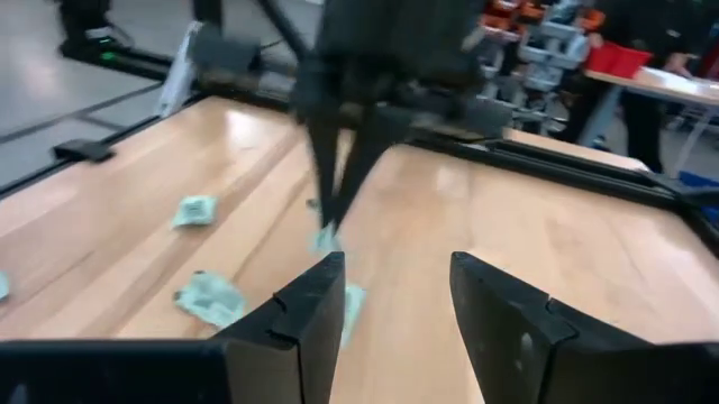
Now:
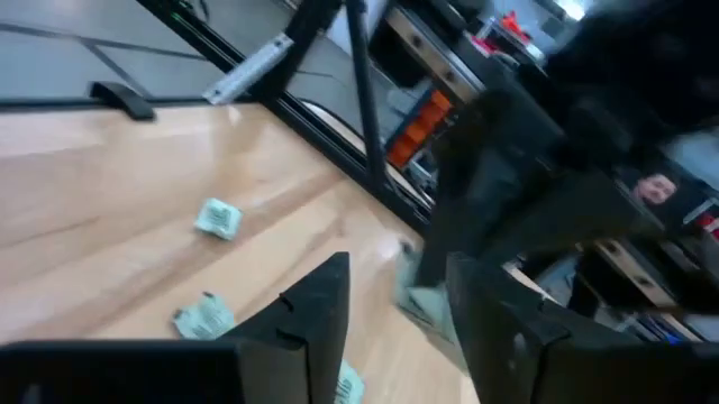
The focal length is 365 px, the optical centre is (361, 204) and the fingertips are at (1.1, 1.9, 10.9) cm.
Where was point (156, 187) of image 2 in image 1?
[134, 208]
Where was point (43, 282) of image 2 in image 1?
[65, 311]
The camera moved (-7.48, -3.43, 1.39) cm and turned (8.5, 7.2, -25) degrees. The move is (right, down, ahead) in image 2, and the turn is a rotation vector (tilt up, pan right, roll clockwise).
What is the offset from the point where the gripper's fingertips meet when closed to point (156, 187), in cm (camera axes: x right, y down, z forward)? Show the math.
Same point in image 1: (134, 208)
Lens distortion: small
Without the rotation = (134, 208) rotated by (-8.5, -7.2, 25) degrees = (78, 148)
Shift in x = 78 − 156 = -78 px
Pixels from centre = 78 − 361 = -283 px
Depth = (focal length × move right − pixels from centre × move ahead) ÷ shift = (365 × (-7.48) − (-283) × 1.39) ÷ (-78) = (-2730.2 − (-393.37)) ÷ (-78) = -2336.83 ÷ (-78) = 30.0 cm
Right of the camera ≈ -17.0 cm
Down from the camera ≈ -1.4 cm
Offset = (right, down, depth) − fingertips = (-17.0, -1.4, 30.0) − (1.1, 1.9, 10.9) = (-18.1, -3.3, 19.1) cm
Between the fingers? no
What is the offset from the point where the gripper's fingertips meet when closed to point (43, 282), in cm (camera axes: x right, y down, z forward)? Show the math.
Same point in image 1: (65, 311)
Lens distortion: small
Without the rotation = (65, 311) rotated by (-8.5, -7.2, 25) degrees = (-65, 217)
Shift in x = -65 − 43 = -108 px
Pixels from centre = -65 − 361 = -426 px
Depth = (focal length × move right − pixels from centre × move ahead) ÷ shift = (365 × (-7.48) − (-426) × 1.39) ÷ (-108) = (-2730.2 − (-592.14)) ÷ (-108) = -2138.06 ÷ (-108) = 19.8 cm
Right of the camera ≈ -17.5 cm
Down from the camera ≈ 4.3 cm
Offset = (right, down, depth) − fingertips = (-17.5, 4.3, 19.8) − (1.1, 1.9, 10.9) = (-18.6, 2.4, 8.9) cm
Between the fingers? no
